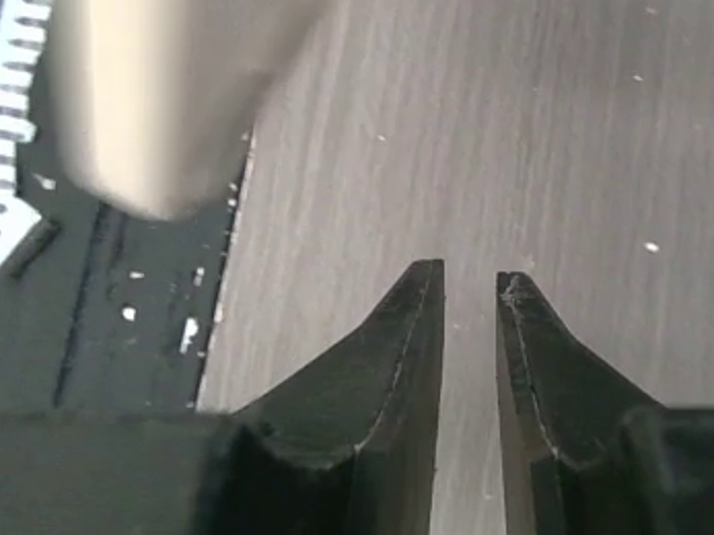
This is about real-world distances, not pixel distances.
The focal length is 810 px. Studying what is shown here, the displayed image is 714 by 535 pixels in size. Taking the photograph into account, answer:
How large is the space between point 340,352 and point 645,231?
28.9 cm

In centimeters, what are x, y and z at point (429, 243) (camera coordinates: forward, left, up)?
(36.7, -3.3, 1.1)

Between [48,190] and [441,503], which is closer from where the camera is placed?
[441,503]

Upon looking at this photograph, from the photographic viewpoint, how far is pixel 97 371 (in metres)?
0.381

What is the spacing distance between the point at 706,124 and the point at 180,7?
334 millimetres

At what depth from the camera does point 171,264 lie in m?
0.380

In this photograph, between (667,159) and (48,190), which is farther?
(48,190)

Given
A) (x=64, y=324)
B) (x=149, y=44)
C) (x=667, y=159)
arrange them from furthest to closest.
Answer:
(x=64, y=324), (x=667, y=159), (x=149, y=44)

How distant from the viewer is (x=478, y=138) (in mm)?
367

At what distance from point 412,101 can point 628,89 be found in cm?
10.2

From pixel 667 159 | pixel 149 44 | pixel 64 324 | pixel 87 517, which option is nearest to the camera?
pixel 87 517

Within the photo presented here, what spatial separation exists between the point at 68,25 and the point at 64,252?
0.106 metres

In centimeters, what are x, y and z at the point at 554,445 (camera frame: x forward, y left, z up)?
(7.0, -1.7, -1.6)

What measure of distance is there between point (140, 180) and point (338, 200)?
0.896 ft

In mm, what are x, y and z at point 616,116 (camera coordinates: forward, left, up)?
(360, -121, 70)

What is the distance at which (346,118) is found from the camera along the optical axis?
0.375 m

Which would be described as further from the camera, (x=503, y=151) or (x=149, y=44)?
(x=503, y=151)

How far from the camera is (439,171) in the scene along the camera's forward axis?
1.209 feet

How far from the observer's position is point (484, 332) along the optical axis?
14.27 inches

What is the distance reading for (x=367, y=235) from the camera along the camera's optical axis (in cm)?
37.1

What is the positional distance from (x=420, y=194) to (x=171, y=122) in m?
0.281

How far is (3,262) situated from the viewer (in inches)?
15.03

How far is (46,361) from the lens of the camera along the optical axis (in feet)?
1.249
